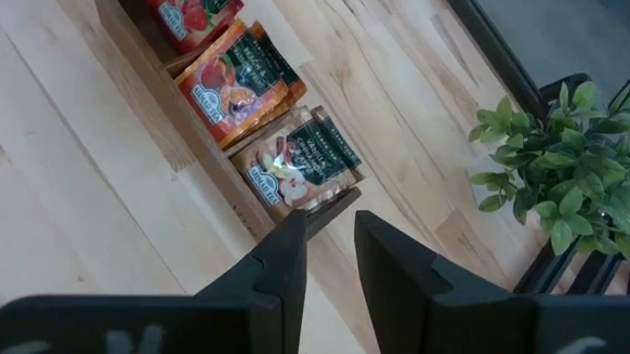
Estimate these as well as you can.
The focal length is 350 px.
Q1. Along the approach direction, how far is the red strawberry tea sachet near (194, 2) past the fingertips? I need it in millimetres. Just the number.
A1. 204

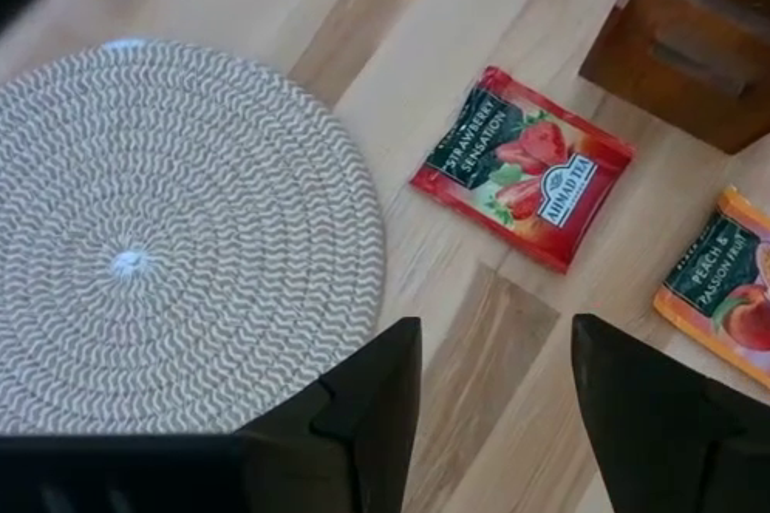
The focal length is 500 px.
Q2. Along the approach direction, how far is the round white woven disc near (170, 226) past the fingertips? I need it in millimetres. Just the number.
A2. 97

